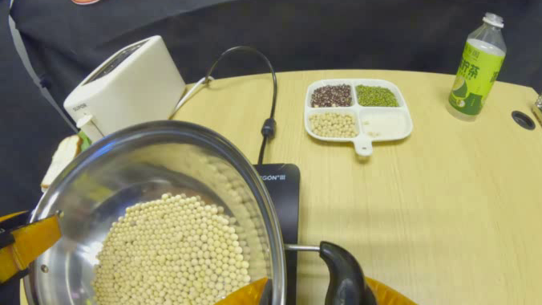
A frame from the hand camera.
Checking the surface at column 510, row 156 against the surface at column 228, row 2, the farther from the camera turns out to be the surface at column 228, row 2.
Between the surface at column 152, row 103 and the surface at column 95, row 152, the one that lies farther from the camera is the surface at column 152, row 103.
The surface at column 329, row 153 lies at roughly 345mm from the camera.
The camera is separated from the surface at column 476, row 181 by 262mm.
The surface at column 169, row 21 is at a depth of 480mm.
